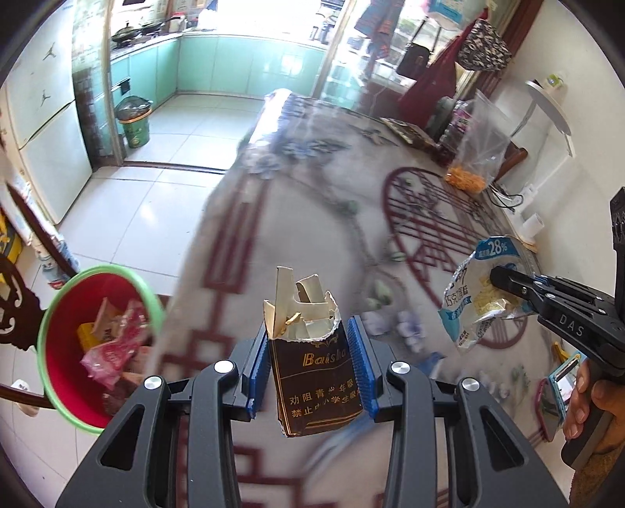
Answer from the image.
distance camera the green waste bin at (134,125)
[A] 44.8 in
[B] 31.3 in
A

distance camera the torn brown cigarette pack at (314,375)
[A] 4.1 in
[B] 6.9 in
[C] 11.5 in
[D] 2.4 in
A

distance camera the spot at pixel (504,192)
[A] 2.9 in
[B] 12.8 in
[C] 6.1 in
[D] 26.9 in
D

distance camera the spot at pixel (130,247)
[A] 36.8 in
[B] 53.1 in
A

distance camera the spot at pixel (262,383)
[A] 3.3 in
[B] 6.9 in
A

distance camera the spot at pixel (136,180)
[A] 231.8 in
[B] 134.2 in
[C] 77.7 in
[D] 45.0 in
D

